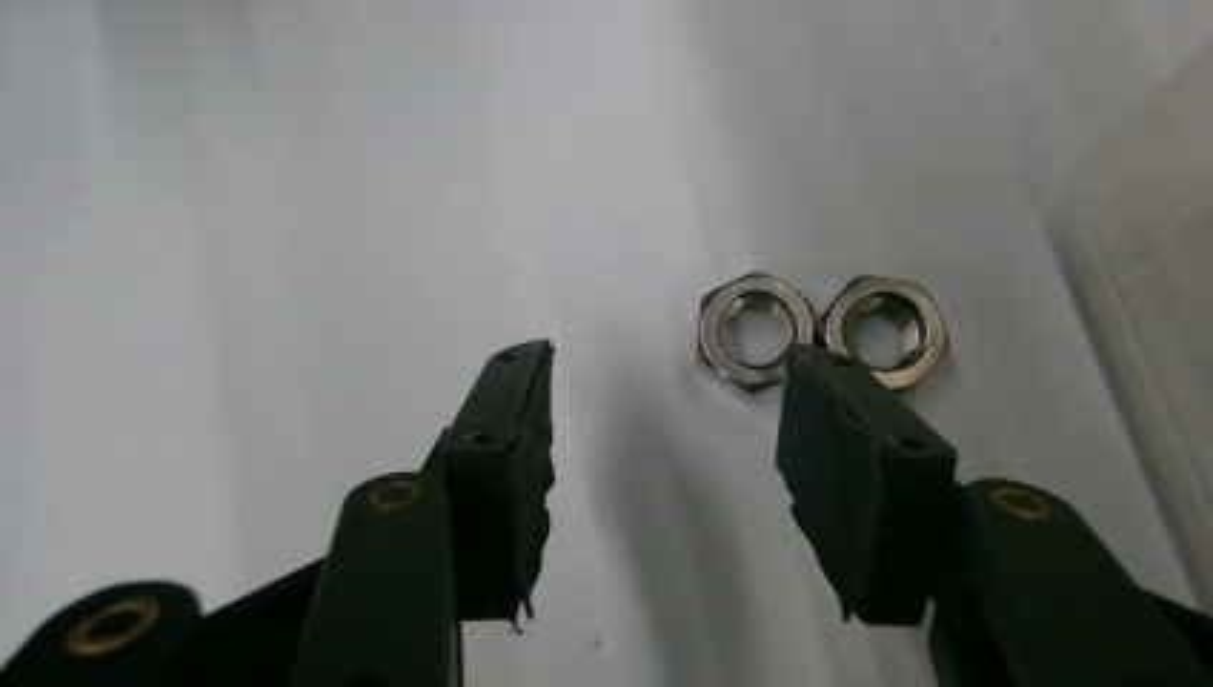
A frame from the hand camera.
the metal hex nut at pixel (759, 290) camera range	12.4 centimetres
